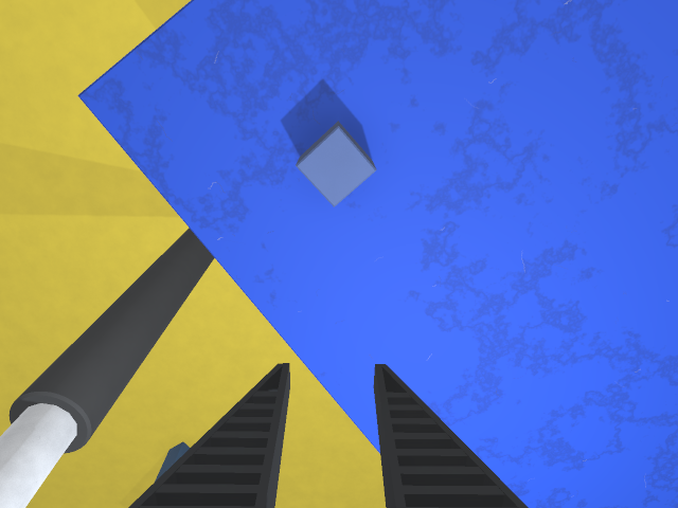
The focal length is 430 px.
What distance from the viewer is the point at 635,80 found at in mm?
373

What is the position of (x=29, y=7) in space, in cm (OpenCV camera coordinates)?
(-82.7, -65.7, 115.5)

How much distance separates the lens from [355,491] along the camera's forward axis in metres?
1.824

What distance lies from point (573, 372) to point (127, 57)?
0.546m

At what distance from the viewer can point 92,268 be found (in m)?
1.437

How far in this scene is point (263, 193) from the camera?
40.8 centimetres

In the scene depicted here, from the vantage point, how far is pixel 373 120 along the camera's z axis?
0.384m

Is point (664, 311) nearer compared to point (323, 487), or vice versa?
point (664, 311)

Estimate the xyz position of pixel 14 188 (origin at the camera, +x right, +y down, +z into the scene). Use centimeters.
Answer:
(-100.3, -20.1, 133.7)

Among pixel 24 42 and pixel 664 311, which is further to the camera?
pixel 24 42

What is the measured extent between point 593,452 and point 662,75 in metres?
0.429

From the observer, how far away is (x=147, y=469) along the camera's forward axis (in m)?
1.772

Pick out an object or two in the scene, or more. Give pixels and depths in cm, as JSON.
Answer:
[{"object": "block", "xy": [336, 164], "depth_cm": 35.1}]

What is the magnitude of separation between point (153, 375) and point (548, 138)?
159.1cm

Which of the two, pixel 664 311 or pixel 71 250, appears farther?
pixel 71 250

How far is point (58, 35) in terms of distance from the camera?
1180mm

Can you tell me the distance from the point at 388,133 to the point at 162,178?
21.2 centimetres

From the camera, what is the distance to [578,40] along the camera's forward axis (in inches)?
14.21
